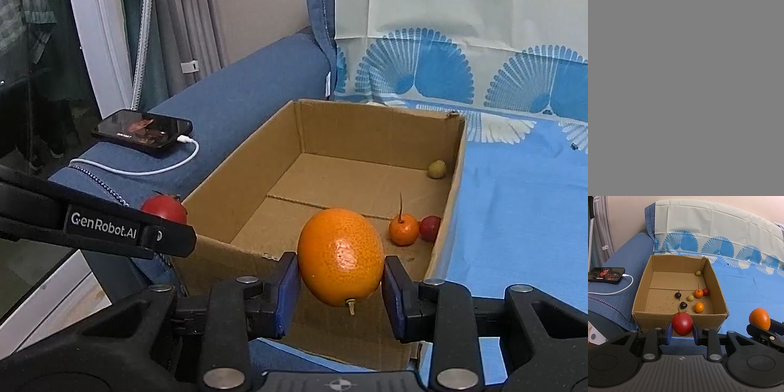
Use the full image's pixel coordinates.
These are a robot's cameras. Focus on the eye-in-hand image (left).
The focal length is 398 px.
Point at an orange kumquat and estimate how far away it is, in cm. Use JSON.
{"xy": [340, 263], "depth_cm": 12.9}
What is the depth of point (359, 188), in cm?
59.5
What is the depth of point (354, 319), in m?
0.340
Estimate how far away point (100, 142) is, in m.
0.489
